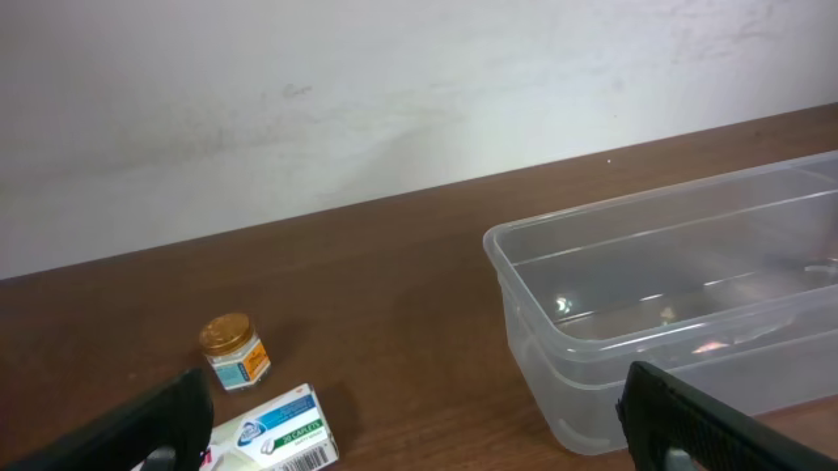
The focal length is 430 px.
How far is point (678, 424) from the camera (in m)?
0.07
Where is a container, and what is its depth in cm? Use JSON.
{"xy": [676, 276], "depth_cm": 34.7}
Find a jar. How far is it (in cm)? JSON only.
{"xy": [228, 339], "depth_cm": 31.4}
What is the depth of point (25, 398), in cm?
36.3
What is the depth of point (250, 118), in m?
0.54
